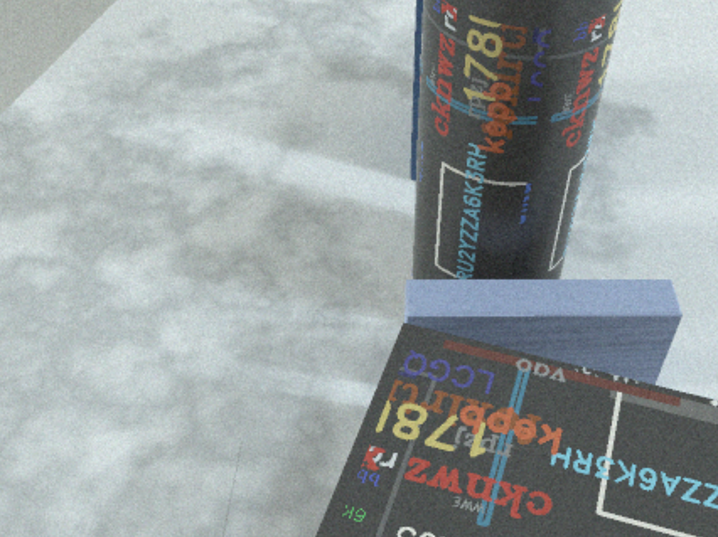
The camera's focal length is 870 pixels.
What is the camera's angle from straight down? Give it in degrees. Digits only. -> 44
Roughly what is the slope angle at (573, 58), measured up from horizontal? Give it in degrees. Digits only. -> 90
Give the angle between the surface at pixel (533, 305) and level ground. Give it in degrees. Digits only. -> 3
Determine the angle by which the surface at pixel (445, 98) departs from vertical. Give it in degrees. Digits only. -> 0
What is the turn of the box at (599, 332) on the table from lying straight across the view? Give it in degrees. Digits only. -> 1
